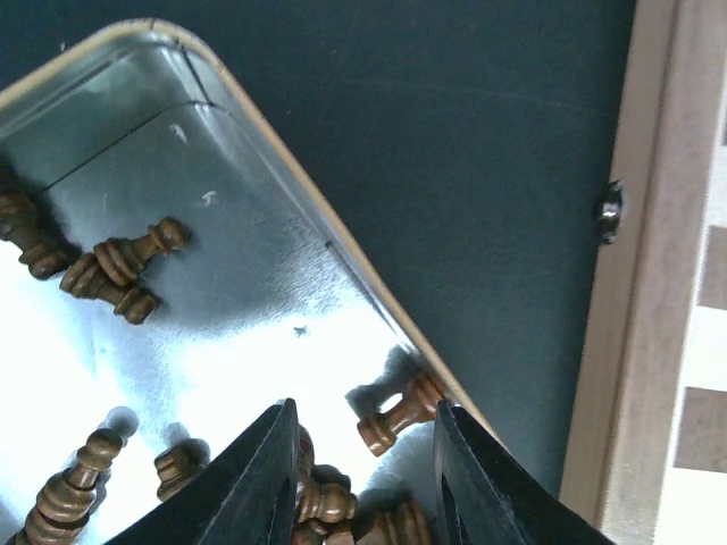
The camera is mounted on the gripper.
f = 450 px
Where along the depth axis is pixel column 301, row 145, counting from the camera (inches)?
The range from the camera to pixel column 301, row 145 is 7 in.
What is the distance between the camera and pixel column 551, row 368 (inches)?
The camera sees pixel column 551, row 368 at a depth of 7 in.
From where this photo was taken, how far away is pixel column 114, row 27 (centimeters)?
Measured from the camera, pixel column 114, row 27 is 10 cm away.
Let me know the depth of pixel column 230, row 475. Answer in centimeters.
From the lens, pixel column 230, row 475 is about 6 cm away.
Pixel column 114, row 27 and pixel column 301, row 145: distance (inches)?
The real-world distance between pixel column 114, row 27 and pixel column 301, row 145 is approximately 3 in.
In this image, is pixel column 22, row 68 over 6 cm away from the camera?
Yes
